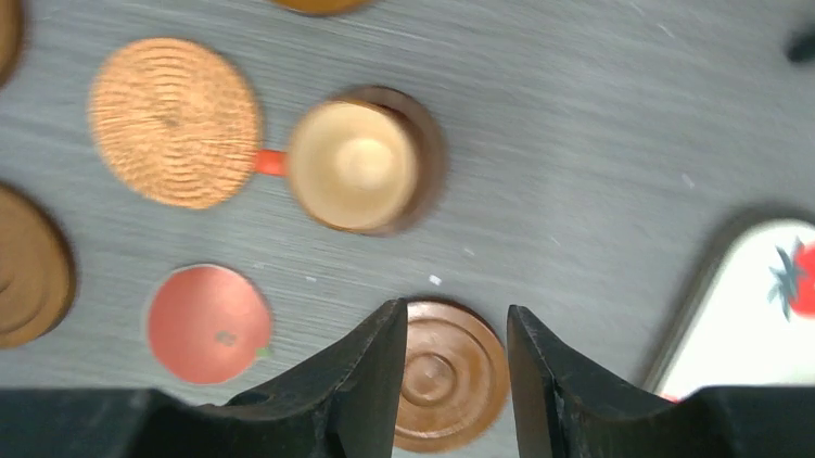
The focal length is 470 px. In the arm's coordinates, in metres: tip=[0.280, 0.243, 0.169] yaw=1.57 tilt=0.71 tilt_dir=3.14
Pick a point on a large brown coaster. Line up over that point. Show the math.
Large brown coaster: pixel (174, 107)
Where the gripper would land: (458, 245)
Error right in the image ≈ -0.168 m
Error up in the image ≈ 0.084 m
Image right, in the arm's axes = (cos(yaw), sin(yaw)) = (cos(1.57), sin(1.57)) = (0.001, 1.000)
Image up, in the arm's axes = (-sin(yaw), cos(yaw)) = (-1.000, 0.001)
Move = error right · image right + error up · image up = -0.168 · (0.001, 1.000) + 0.084 · (-1.000, 0.001) = (-0.084, -0.168) m
Goal = tip + move = (0.280, 0.243) + (-0.084, -0.168) = (0.196, 0.075) m
Length of the move = √((-0.084)² + (-0.168)²) = 0.188 m
Lined up before the move (within 0.02 m)? 0.188 ≥ 0.02, so no
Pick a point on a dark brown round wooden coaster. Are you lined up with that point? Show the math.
Dark brown round wooden coaster: pixel (455, 374)
Where the gripper would land: (458, 245)
Error right in the image ≈ -0.002 m
Error up in the image ≈ -0.087 m
Image right, in the arm's axes = (cos(yaw), sin(yaw)) = (cos(1.57), sin(1.57)) = (0.001, 1.000)
Image up, in the arm's axes = (-sin(yaw), cos(yaw)) = (-1.000, 0.001)
Move = error right · image right + error up · image up = -0.002 · (0.001, 1.000) + (-0.087) · (-1.000, 0.001) = (0.087, -0.002) m
Goal = tip + move = (0.280, 0.243) + (0.087, -0.002) = (0.367, 0.241) m
Length of the move = √(0.087² + (-0.002)²) = 0.087 m
Lined up (within 0.02 m)? 0.087 ≥ 0.02, so no
